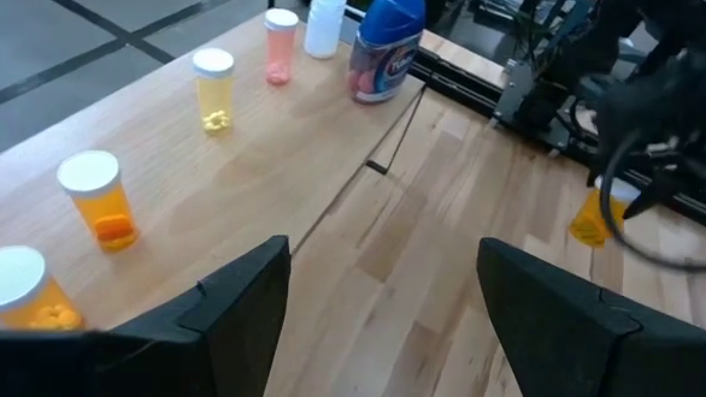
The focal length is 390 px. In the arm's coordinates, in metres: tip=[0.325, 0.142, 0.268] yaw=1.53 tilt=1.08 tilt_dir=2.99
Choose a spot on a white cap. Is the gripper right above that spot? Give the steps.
White cap: at (7, 273)
Where the gripper would land: (323, 388)
Gap right in the picture ≈ -0.138 m
Gap up in the picture ≈ 0.017 m
Picture right, in the arm's axes = (cos(yaw), sin(yaw)) = (cos(1.53), sin(1.53)) = (0.041, 0.999)
Picture up, in the arm's axes = (-sin(yaw), cos(yaw)) = (-0.999, 0.041)
Move = gap right × picture right + gap up × picture up = -0.138 × (0.041, 0.999) + 0.017 × (-0.999, 0.041) = (-0.023, -0.137) m
Goal = tip + move = (0.325, 0.142) + (-0.023, -0.137) = (0.302, 0.005) m
Distance to move = √((-0.023)² + (-0.137)²) = 0.139 m
Lined up (within 0.02 m)? 0.139 ≥ 0.02, so no
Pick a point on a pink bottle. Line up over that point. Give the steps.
Pink bottle: at (280, 17)
Where the gripper would land: (323, 388)
Gap right in the picture ≈ -0.063 m
Gap up in the picture ≈ 0.262 m
Picture right, in the arm's axes = (cos(yaw), sin(yaw)) = (cos(1.53), sin(1.53)) = (0.041, 0.999)
Picture up, in the arm's axes = (-sin(yaw), cos(yaw)) = (-0.999, 0.041)
Move = gap right × picture right + gap up × picture up = -0.063 × (0.041, 0.999) + 0.262 × (-0.999, 0.041) = (-0.264, -0.052) m
Goal = tip + move = (0.325, 0.142) + (-0.264, -0.052) = (0.061, 0.090) m
Distance to move = √((-0.264)² + (-0.052)²) = 0.269 m
Already lined up (within 0.02 m)? 0.269 ≥ 0.02, so no
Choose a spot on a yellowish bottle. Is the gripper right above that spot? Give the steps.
Yellowish bottle: at (213, 60)
Where the gripper would land: (323, 388)
Gap right in the picture ≈ -0.097 m
Gap up in the picture ≈ 0.184 m
Picture right, in the arm's axes = (cos(yaw), sin(yaw)) = (cos(1.53), sin(1.53)) = (0.041, 0.999)
Picture up, in the arm's axes = (-sin(yaw), cos(yaw)) = (-0.999, 0.041)
Move = gap right × picture right + gap up × picture up = -0.097 × (0.041, 0.999) + 0.184 × (-0.999, 0.041) = (-0.188, -0.089) m
Goal = tip + move = (0.325, 0.142) + (-0.188, -0.089) = (0.137, 0.053) m
Distance to move = √((-0.188)² + (-0.089)²) = 0.208 m
Lined up (within 0.02 m)? 0.208 ≥ 0.02, so no
